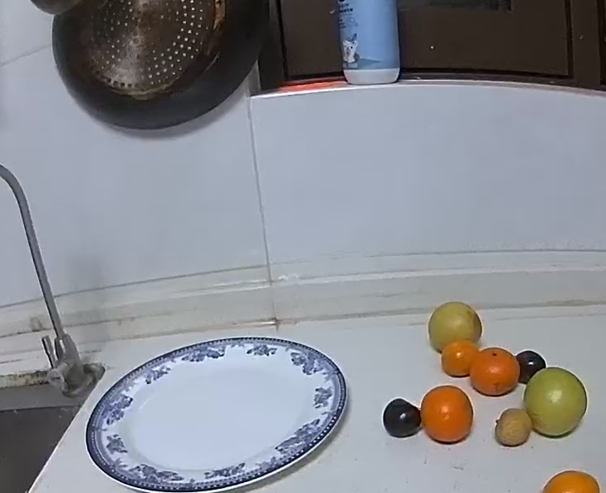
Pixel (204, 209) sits 54.2 cm from the camera.
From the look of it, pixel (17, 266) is 56.9 cm from the camera.
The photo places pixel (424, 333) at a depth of 49.7 cm.
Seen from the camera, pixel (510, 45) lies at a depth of 53.3 cm.
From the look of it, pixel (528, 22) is 52.3 cm from the camera.
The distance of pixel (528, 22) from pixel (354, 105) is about 24.4 cm.
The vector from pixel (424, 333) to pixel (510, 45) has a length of 35.4 cm.
